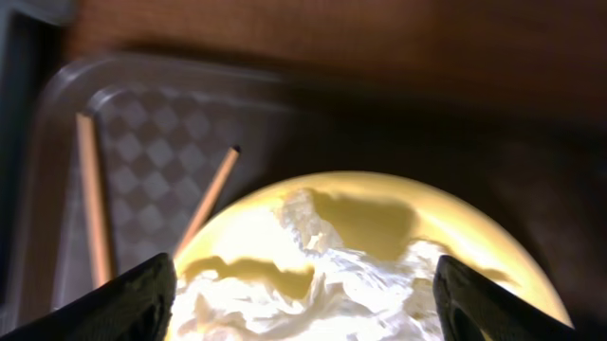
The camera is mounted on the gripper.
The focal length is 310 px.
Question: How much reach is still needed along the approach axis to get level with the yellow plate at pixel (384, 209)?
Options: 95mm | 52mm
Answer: 52mm

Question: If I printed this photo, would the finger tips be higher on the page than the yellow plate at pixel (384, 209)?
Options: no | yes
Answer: no

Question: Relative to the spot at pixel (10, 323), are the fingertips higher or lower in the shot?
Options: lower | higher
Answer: higher

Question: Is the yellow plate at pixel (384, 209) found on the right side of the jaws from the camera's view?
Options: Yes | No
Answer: Yes

